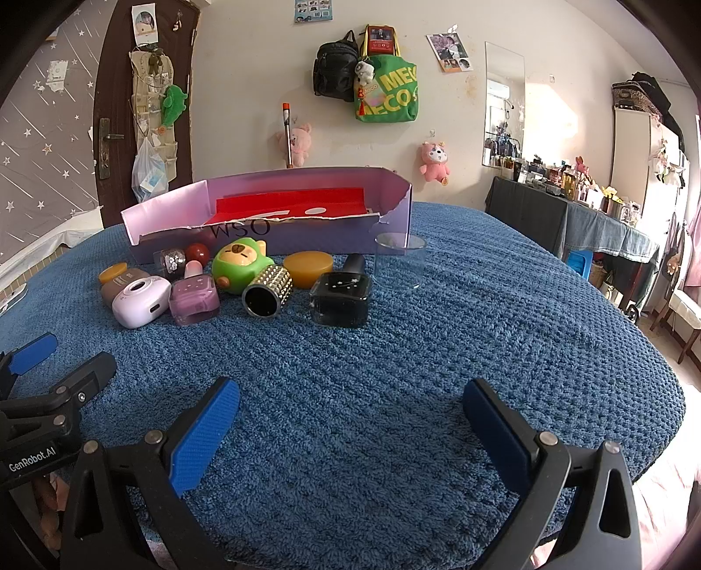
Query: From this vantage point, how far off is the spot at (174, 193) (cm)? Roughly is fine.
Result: 31
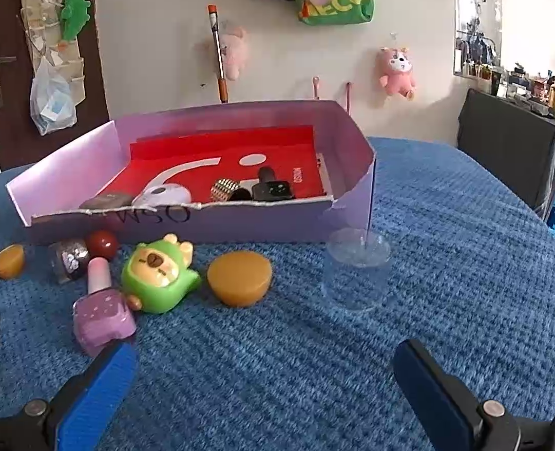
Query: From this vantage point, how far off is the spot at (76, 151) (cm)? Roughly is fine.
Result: 32
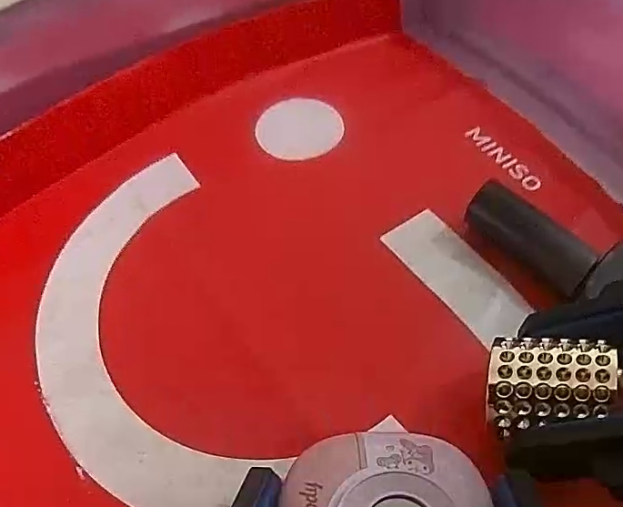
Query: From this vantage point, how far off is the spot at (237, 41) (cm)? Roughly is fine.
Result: 21
